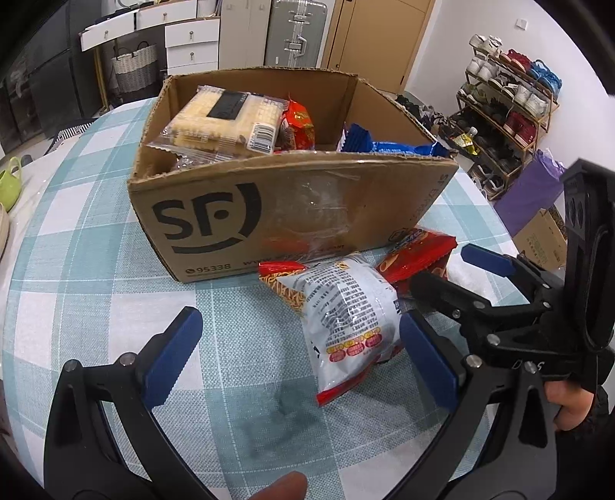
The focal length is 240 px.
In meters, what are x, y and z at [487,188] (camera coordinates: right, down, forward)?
(1.645, -0.459, 1.545)

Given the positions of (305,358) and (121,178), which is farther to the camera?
(121,178)

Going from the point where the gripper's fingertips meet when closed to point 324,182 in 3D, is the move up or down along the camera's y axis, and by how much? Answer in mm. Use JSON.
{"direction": "up", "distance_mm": 68}

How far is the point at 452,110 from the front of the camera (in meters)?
1.96

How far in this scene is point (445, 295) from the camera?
0.17 metres

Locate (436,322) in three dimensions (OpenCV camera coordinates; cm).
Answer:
(14.8, 8.7, 21.4)

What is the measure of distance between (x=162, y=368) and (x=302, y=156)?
0.385 feet

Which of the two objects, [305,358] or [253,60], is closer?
[305,358]

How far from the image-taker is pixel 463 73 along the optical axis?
5.288 feet

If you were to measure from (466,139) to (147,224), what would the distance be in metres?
1.58

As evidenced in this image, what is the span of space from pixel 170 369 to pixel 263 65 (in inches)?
74.98

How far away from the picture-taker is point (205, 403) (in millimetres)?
141

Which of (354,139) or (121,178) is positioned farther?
(121,178)

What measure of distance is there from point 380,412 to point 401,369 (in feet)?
0.15

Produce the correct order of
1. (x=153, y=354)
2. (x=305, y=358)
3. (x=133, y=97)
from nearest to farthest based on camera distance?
(x=153, y=354), (x=305, y=358), (x=133, y=97)

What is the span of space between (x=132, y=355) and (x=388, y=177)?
0.17 metres

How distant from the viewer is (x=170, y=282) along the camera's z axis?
0.618 feet

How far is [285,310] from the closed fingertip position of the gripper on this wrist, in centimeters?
7.2

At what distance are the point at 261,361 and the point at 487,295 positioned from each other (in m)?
0.30

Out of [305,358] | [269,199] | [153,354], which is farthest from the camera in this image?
[305,358]

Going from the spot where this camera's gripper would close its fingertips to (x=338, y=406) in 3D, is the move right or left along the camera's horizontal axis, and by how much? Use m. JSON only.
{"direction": "right", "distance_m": 0.032}

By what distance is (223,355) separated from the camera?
0.552 feet

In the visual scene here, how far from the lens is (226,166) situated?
10.6 centimetres

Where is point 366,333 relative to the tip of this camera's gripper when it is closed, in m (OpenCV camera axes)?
(0.041, 0.021, 0.002)

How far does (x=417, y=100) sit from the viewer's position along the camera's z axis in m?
2.42

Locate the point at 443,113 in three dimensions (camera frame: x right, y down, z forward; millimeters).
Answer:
(1693, -1496, 2112)

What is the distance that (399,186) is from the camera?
156mm
